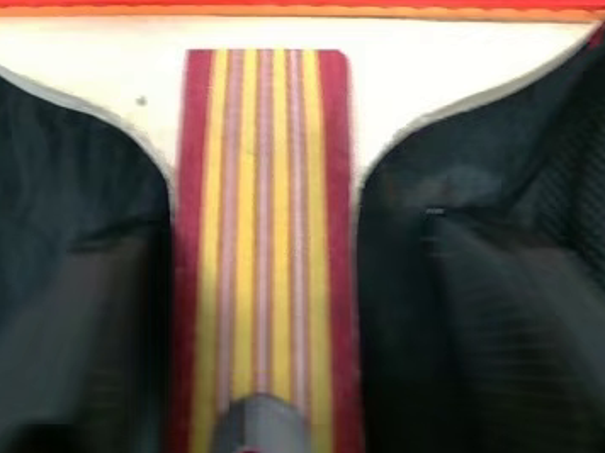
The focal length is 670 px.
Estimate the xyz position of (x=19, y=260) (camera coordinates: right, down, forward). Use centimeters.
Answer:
(-4.7, 0.6, 10.7)

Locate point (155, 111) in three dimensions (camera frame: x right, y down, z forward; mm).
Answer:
(-21, -17, 95)

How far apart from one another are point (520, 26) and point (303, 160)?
1.66 inches

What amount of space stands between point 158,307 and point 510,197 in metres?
0.06

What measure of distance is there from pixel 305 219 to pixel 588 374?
36mm

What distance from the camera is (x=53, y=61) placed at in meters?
0.10

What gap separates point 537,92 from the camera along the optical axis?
10.5 centimetres

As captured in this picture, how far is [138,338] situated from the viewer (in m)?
0.07

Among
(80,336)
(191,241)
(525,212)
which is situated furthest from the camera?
(525,212)

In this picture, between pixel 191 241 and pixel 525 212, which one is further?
pixel 525 212

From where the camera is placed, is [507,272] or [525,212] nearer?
[507,272]

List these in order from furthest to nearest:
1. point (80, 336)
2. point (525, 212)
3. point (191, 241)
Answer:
point (525, 212) → point (191, 241) → point (80, 336)

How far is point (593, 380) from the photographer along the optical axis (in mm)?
66

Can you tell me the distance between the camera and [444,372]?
0.09m

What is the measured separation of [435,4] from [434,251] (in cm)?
3.9

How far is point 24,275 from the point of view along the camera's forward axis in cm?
10.6

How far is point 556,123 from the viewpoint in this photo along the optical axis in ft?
0.37

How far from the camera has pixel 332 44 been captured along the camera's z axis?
0.330ft

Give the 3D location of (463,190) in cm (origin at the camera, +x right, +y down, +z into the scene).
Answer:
(2.4, -0.5, 10.3)

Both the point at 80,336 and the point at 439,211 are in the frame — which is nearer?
the point at 80,336

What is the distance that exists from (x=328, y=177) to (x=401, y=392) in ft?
0.09

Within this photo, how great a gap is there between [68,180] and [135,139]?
0.01m

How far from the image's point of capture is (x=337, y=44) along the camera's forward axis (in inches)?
3.96
